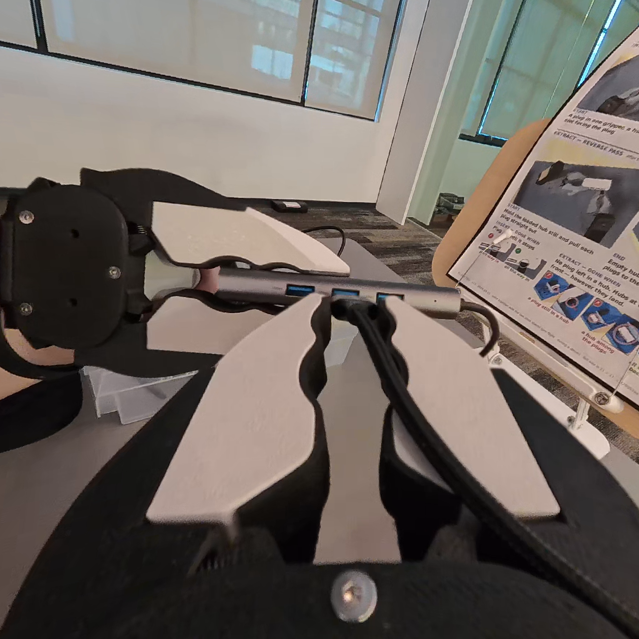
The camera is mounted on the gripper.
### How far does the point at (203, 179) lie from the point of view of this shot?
roughly 288.7 cm

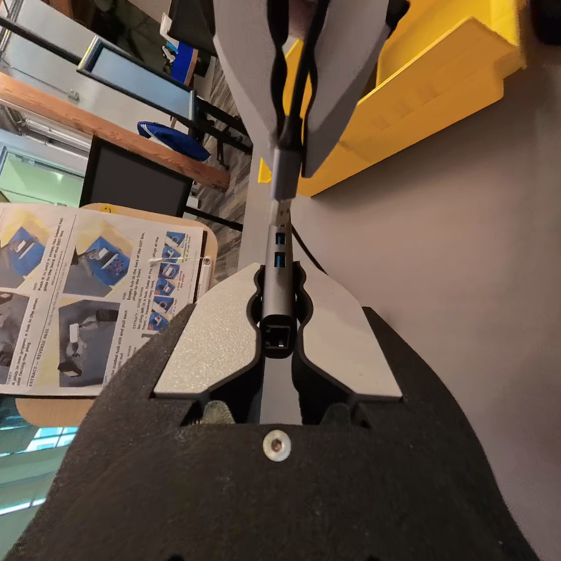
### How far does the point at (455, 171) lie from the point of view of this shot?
roughly 24.0 cm

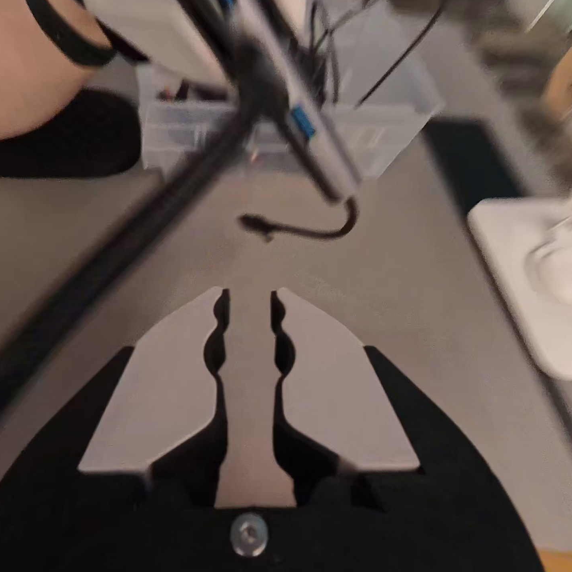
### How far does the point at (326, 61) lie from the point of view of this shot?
roughly 44.8 cm

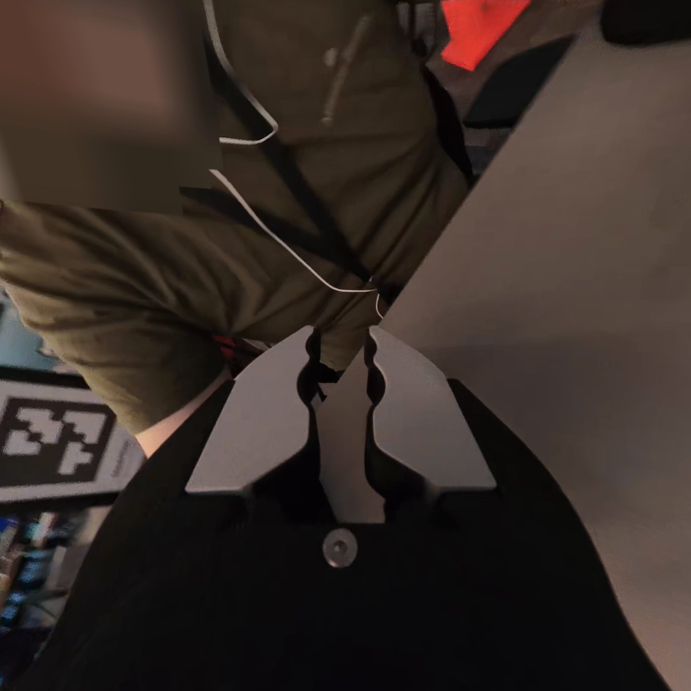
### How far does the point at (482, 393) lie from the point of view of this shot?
roughly 18.9 cm

